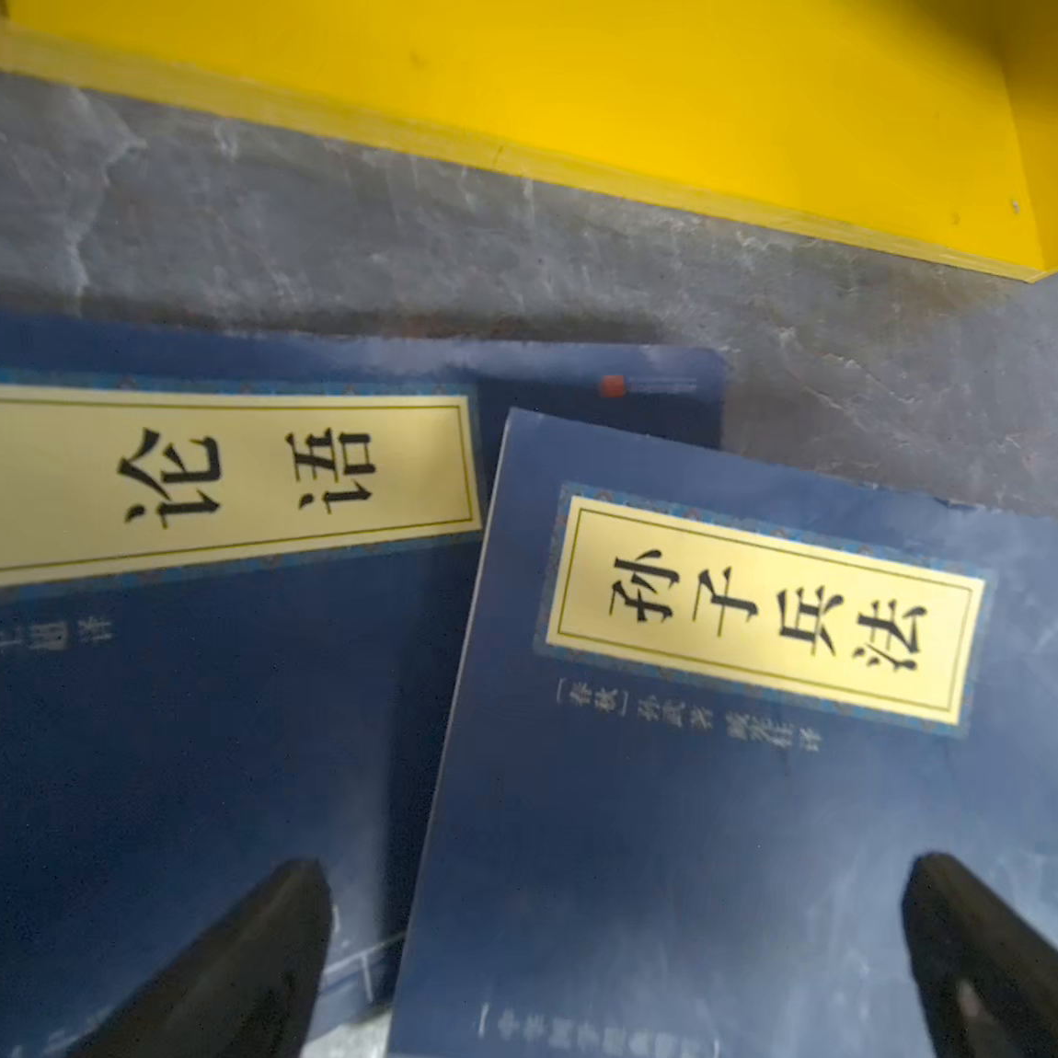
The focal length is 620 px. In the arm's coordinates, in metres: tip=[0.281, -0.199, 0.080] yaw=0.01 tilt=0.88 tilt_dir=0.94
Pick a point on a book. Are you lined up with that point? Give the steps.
Book: pixel (792, 680)
Spot straight below the gripper: (516, 863)
Offset right in the picture ≈ 0.042 m
Offset up in the picture ≈ 0.031 m
Picture right, in the arm's axes = (cos(yaw), sin(yaw)) = (cos(0.01), sin(0.01)) = (1.000, 0.010)
Picture up, in the arm's axes = (-sin(yaw), cos(yaw)) = (-0.010, 1.000)
Move = offset right · picture right + offset up · picture up = 0.042 · (1.000, 0.010) + 0.031 · (-0.010, 1.000) = (0.042, 0.031) m
New position = tip + move = (0.281, -0.199) + (0.042, 0.031) = (0.323, -0.168) m
Length of the move = √(0.042² + 0.031²) = 0.052 m
Lined up (within 0.02 m)? 0.052 ≥ 0.02, so no
